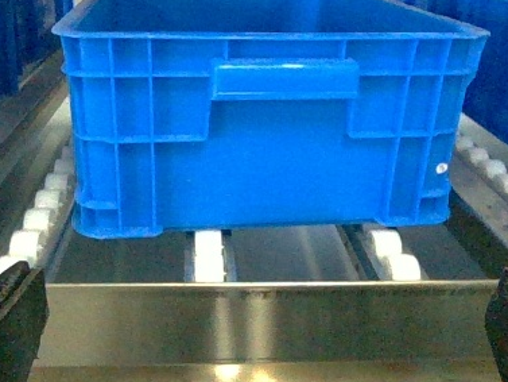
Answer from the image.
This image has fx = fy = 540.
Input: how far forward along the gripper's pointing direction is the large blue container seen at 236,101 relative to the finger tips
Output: Roughly 277 millimeters.
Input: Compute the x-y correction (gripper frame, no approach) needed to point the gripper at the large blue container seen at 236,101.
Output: Right: 2 millimeters; down: 104 millimeters.
